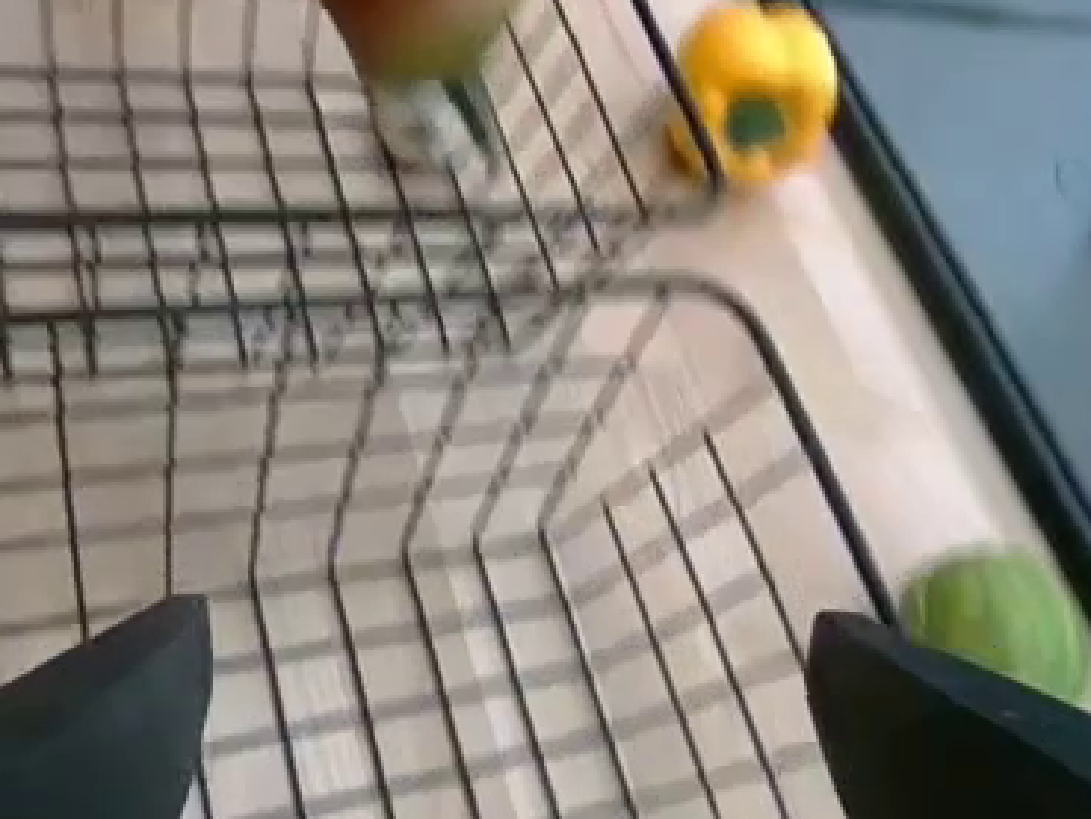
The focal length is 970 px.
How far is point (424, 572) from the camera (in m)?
0.357
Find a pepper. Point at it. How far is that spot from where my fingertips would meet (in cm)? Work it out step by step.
Where the fingertips would meet: pixel (526, 639), depth: about 10.9 cm
Pepper: pixel (758, 54), depth: about 45.0 cm
Ahead = object depth - fingertip depth = 45.0 - 10.9 = 34.1 cm
Right of the fingertips: about 14.3 cm
Down from the fingertips: about -21.6 cm
Straight-line distance = sqrt(ahead^2 + right^2 + down^2) = sqrt(34.1^2 + 14.3^2 + (-21.6)^2) = 42.8 cm
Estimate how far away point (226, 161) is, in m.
0.415
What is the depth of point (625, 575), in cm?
37.9
